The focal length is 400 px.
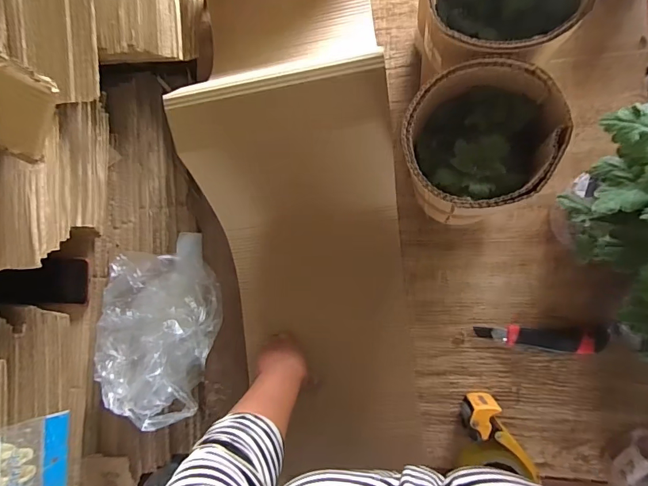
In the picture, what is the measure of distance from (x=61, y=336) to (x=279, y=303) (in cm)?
34.4

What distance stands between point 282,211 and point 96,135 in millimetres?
311

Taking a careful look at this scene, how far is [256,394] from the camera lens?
515 mm

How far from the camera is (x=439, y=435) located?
25.57 inches

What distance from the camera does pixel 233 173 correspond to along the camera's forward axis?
601 mm

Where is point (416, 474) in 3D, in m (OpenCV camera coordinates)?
(0.074, 0.187, 0.324)

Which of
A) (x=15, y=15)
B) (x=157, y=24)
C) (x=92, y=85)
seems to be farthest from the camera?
(x=157, y=24)

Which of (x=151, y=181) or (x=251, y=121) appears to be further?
(x=151, y=181)

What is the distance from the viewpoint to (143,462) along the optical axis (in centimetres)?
71.0

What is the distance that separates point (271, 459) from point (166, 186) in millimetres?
524

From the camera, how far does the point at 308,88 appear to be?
539 mm

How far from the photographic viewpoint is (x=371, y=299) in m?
0.681

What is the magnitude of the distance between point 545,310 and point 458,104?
0.398 m

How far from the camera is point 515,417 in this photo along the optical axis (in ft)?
2.147

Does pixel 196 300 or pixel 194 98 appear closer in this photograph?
pixel 194 98

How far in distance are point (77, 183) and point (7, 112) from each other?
151mm

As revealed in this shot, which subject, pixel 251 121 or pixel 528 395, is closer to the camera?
pixel 251 121

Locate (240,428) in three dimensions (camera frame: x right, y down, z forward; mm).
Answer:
(-93, 205, 435)

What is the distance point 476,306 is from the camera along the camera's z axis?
654 mm

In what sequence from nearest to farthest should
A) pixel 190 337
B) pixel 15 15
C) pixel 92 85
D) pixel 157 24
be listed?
1. pixel 15 15
2. pixel 92 85
3. pixel 157 24
4. pixel 190 337

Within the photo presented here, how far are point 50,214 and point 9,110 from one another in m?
0.148

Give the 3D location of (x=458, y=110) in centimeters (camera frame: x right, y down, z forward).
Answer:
(13.2, -13.0, 39.5)

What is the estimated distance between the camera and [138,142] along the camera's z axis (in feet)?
2.304
